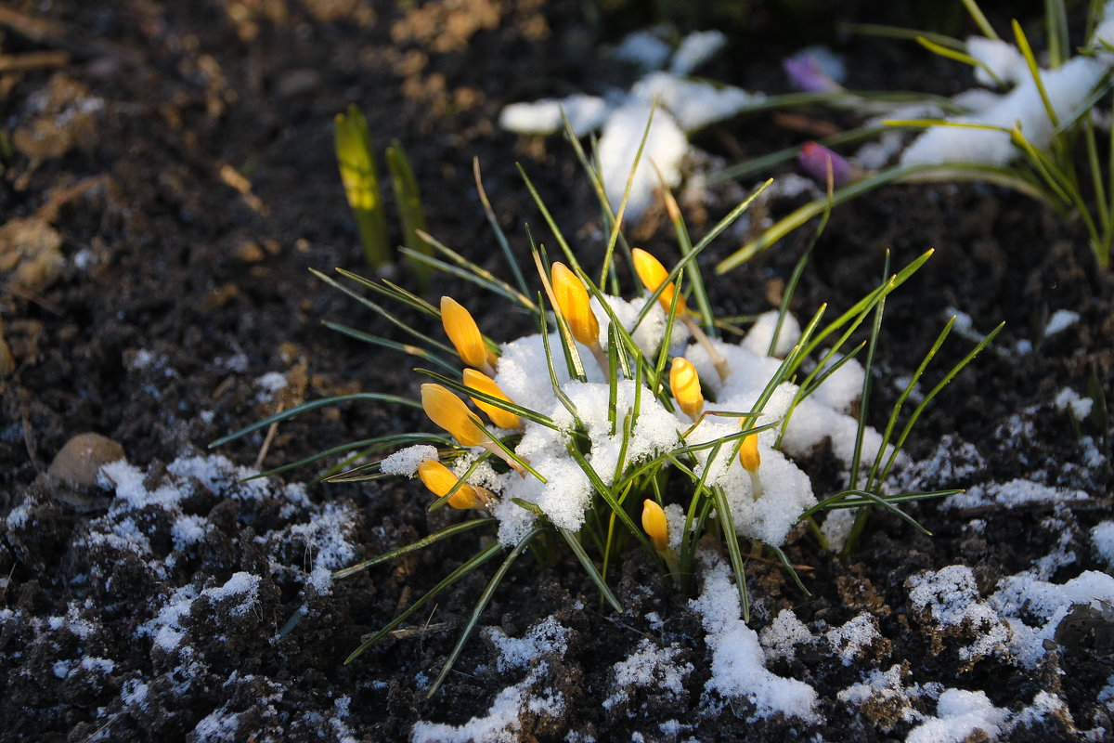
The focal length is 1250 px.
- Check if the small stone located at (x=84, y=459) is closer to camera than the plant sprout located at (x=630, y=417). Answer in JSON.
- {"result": false}
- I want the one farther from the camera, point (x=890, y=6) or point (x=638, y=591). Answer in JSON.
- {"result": "point (x=890, y=6)"}
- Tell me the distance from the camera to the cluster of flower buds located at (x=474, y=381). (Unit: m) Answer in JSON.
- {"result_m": 0.374}
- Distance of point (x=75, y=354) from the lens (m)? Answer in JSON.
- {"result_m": 0.485}
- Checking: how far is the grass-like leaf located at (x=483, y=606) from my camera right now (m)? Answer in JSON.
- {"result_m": 0.369}
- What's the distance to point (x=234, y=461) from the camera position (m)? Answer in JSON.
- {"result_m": 0.445}
